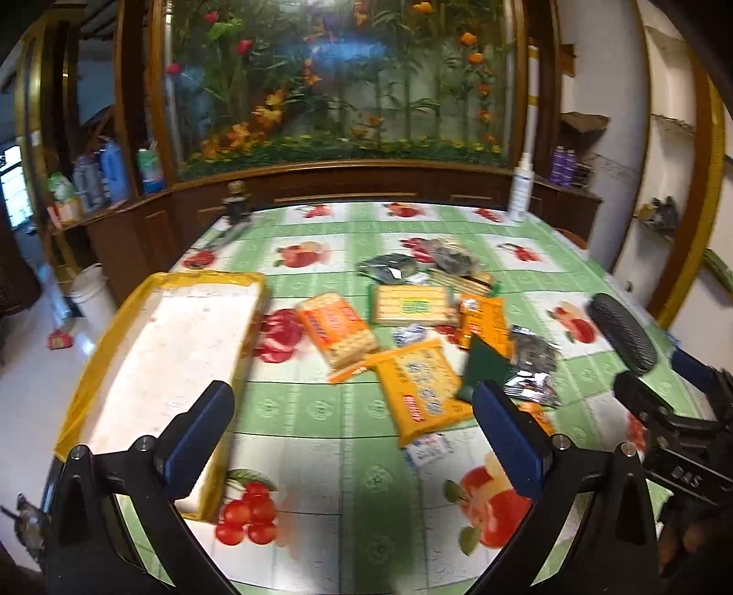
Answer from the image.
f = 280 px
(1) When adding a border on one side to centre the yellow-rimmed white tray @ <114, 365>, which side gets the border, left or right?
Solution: Left.
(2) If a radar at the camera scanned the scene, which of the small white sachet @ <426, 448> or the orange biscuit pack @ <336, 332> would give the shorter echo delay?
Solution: The small white sachet.
